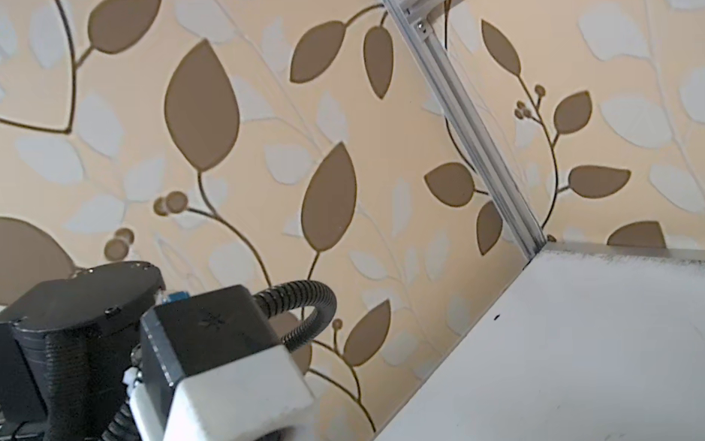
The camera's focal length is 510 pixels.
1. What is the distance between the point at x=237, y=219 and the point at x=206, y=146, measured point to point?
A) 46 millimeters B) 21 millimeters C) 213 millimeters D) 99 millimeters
D) 99 millimeters
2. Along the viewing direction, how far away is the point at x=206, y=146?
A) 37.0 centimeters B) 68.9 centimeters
B) 68.9 centimeters
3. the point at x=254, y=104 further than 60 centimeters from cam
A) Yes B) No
A) Yes
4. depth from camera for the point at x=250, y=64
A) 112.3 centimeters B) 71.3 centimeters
B) 71.3 centimeters
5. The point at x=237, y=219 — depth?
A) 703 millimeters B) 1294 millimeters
A) 703 millimeters
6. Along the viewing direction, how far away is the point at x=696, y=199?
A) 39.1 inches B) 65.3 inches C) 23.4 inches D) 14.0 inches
C) 23.4 inches
